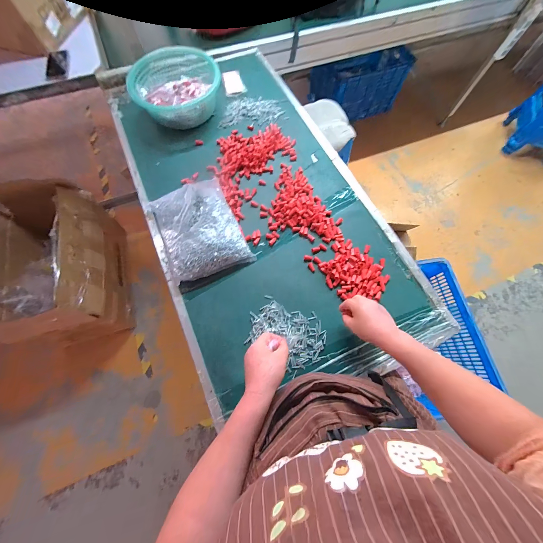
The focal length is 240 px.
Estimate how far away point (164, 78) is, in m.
0.722
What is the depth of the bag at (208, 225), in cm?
62.2
